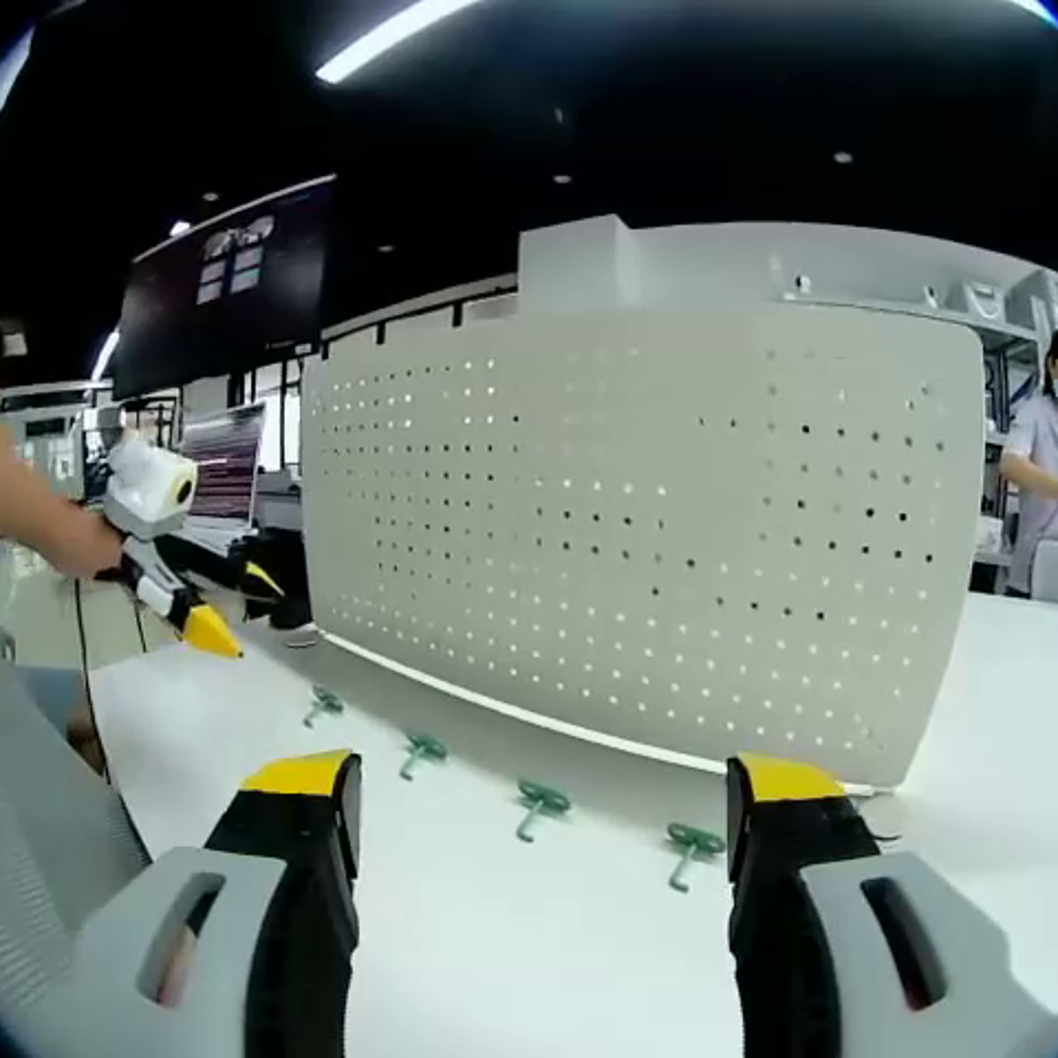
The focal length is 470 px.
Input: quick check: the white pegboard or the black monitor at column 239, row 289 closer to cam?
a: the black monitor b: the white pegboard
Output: b
